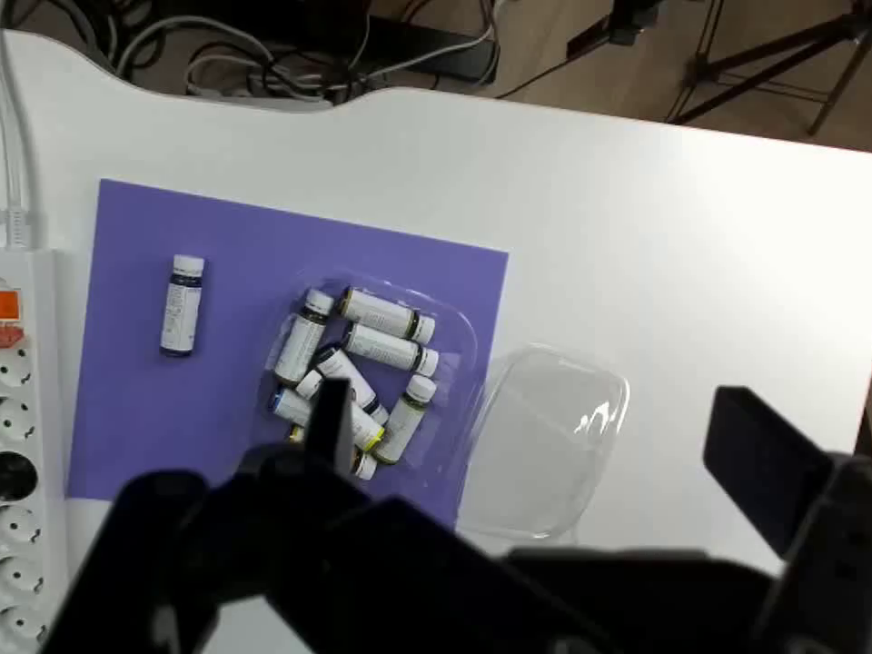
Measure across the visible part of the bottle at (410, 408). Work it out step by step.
Physical size ≈ 7.9 cm
Endpoints: (380, 462), (427, 379)
Size in the image = √((427 - 380)² + (462 - 379)²) = 95 px
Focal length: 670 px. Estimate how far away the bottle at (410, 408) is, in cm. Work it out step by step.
Depth = focal length · physical size / size in the image = 670 · 7.9 / 95 = 55.7 cm
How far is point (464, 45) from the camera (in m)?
1.206
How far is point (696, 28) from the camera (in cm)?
137.5
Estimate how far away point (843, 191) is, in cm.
58.6
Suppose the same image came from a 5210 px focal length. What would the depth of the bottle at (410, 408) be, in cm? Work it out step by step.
Depth = focal length · physical size / size in the image = 5210 · 7.9 / 95 = 433.3 cm
